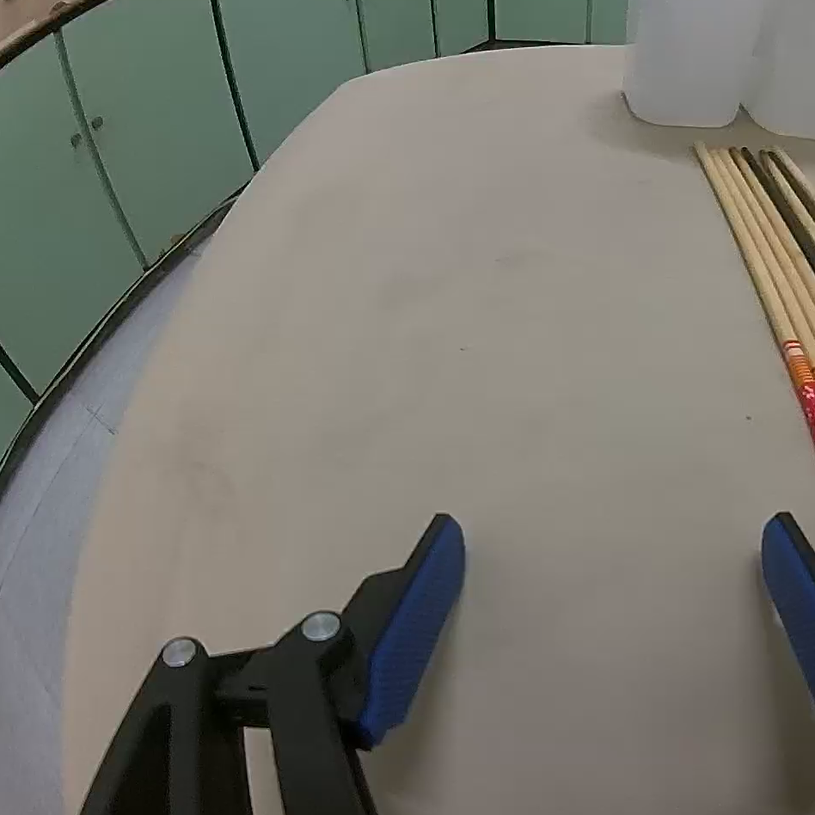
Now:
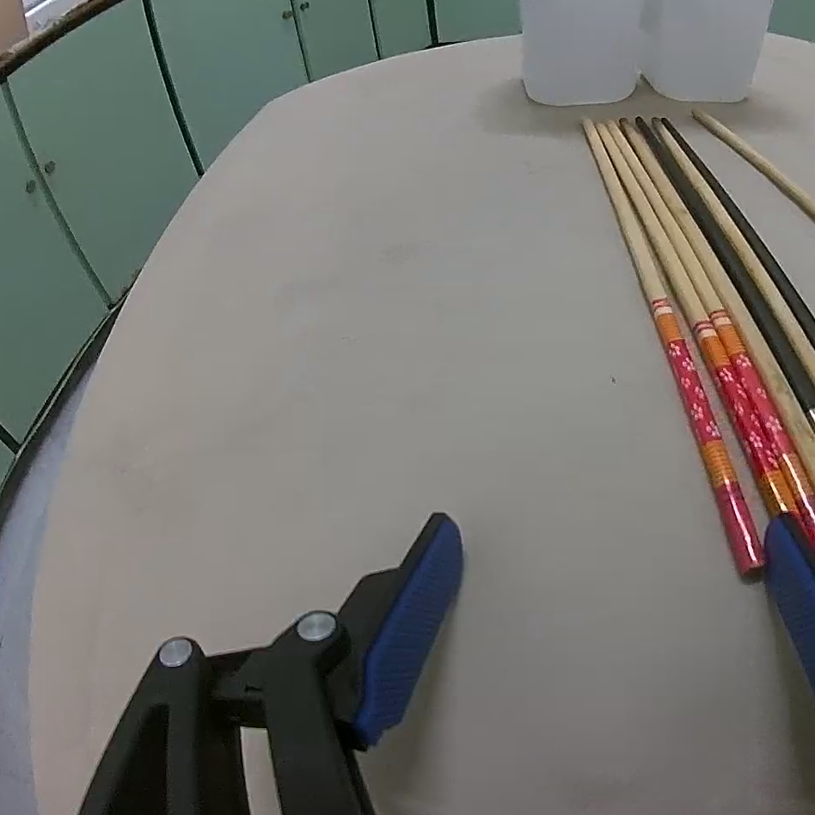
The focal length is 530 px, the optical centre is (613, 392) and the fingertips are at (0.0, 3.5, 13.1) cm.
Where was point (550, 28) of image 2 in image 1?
[665, 48]
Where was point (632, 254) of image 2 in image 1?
[759, 291]
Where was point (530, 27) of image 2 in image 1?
[641, 43]
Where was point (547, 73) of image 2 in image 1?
[656, 91]
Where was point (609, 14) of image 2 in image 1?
[724, 41]
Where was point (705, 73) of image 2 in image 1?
[805, 110]
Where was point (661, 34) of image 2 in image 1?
[769, 67]
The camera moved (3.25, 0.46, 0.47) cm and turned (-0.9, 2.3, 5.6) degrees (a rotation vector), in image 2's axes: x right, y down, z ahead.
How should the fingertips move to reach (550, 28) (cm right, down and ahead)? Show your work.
In image 1: (665, 48)
Lens distortion: too large to triangulate
Estimated depth ≈ 22.6 cm
Right of the camera ≈ -3.3 cm
Down from the camera ≈ -18.9 cm
From the fingertips = (right, down, depth) - fingertips = (-3.3, -18.9, 22.6) - (0.0, 3.5, 13.1) = (-3.3, -22.4, 9.5) cm
If I closed now, would that point be between the fingertips? no
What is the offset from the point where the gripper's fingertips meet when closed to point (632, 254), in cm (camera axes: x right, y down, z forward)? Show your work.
In image 1: (759, 291)
Lens distortion: small
With the camera's turn undone = (759, 291) rotated by (0.9, -2.3, -5.6) degrees = (726, 271)
Parallax in x = 726 - 632 = 94 px
Pixels from centre = 726 - 613 = 113 px
Depth = (focal length * move right - pixels from centre * move ahead) / parallax = (530 * 3.25 - 113 * 0.47) / 94 = (1722.5 - 53.11) / 94 = 1669.39 / 94 = 17.8 cm
Right of the camera = (x - centre x) * depth / focal length = (632 - 613) * 17.8 / 530 = 0.6 cm
Down from the camera = (y - centre y) * depth / focal length = (254 - 392) * 17.8 / 530 = -4.6 cm
From the fingertips = (right, down, depth) - fingertips = (0.6, -4.6, 17.8) - (0.0, 3.5, 13.1) = (0.6, -8.1, 4.7) cm
If I closed now, would that point be between the fingertips? no
